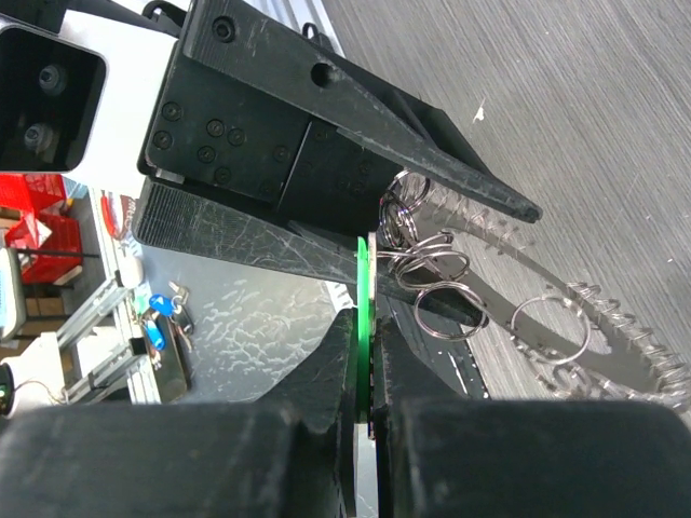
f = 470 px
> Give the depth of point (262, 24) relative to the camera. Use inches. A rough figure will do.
The photo places point (262, 24) at a depth of 6 inches.
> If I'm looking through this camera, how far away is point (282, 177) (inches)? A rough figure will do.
Measured from the camera, point (282, 177) is 7 inches away.
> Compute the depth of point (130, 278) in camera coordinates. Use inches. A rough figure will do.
From the viewpoint of this photo, point (130, 278) is 30 inches away.
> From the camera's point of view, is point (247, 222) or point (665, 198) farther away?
Between point (665, 198) and point (247, 222), the more distant from the lens is point (665, 198).
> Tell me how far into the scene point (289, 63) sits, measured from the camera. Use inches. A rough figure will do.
In this image, the depth of point (289, 63) is roughly 6 inches.
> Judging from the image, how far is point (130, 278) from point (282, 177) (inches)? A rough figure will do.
A string stretched from point (130, 278) to point (282, 177) would measure 26 inches.
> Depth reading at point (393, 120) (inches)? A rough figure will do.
Point (393, 120) lies at roughly 6 inches from the camera.
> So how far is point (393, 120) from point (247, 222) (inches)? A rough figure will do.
A string stretched from point (393, 120) to point (247, 222) would measure 2 inches.
